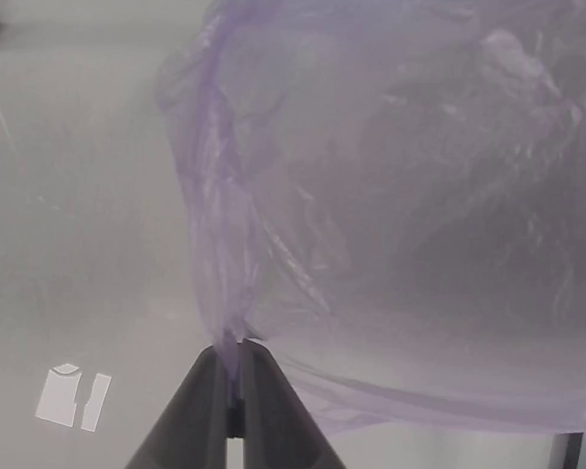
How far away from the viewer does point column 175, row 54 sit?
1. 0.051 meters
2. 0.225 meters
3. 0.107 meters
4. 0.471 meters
2

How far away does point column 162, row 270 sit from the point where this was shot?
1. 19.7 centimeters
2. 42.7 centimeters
1

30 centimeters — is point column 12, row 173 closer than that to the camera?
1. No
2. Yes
2

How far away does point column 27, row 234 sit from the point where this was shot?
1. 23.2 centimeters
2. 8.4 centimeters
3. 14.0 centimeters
3

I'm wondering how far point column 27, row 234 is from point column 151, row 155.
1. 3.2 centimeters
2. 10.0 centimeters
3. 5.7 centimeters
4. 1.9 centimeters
2

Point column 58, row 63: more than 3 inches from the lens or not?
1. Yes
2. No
1

